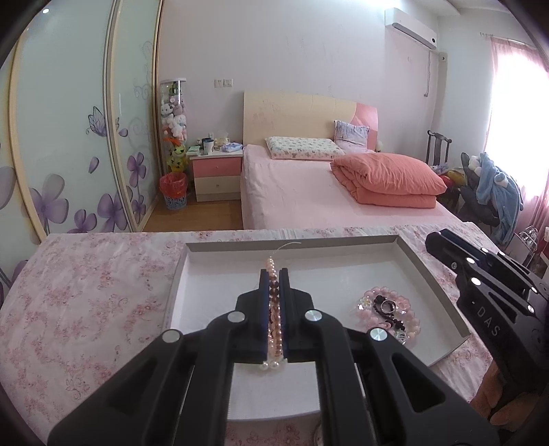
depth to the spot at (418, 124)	2140 mm
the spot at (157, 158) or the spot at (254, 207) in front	The spot at (254, 207)
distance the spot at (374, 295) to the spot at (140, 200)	1786 mm
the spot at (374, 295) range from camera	231 mm
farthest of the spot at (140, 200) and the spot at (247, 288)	The spot at (140, 200)
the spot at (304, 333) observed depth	71 mm
